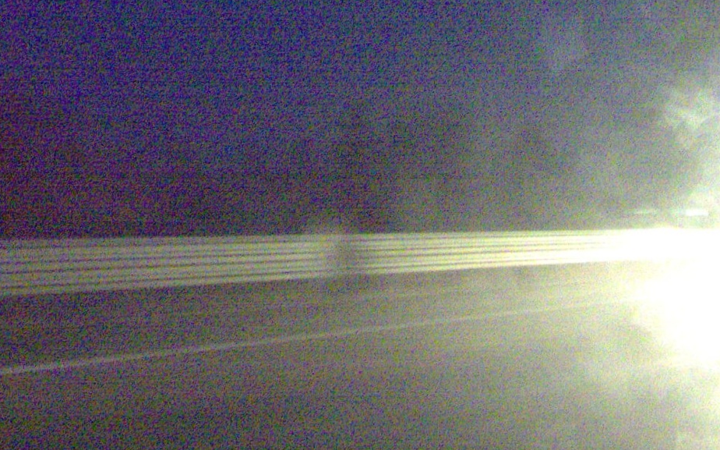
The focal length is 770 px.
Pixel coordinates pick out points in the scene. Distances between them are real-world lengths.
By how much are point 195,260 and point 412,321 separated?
12.3 feet

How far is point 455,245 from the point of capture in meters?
15.4

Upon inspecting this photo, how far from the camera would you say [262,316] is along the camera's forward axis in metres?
12.2

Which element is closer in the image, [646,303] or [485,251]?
[646,303]

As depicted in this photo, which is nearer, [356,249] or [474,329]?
[474,329]

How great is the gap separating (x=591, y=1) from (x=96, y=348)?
1119 cm

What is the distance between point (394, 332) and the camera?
9693mm

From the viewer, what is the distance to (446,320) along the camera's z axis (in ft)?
34.7

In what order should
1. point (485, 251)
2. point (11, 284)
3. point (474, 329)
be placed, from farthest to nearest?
point (485, 251) → point (11, 284) → point (474, 329)

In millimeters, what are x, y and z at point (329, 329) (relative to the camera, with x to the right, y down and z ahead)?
(-369, 1266, 9795)

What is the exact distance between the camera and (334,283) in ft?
48.5

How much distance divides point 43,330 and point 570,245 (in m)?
11.5

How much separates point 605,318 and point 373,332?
3392mm

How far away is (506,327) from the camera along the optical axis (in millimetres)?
9841

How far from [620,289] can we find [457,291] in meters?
3.11

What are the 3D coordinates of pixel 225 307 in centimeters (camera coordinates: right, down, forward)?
(-204, 122, 1209)

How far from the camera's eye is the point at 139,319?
11.2 meters

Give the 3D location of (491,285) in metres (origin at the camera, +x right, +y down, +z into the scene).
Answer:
(2.65, 1.17, 15.37)

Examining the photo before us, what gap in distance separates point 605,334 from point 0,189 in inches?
2915

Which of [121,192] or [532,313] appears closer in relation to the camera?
[532,313]

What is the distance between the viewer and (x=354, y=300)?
13446 millimetres

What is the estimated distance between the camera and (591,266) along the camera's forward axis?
18.8 metres

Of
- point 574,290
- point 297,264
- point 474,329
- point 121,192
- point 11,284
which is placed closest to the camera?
point 474,329
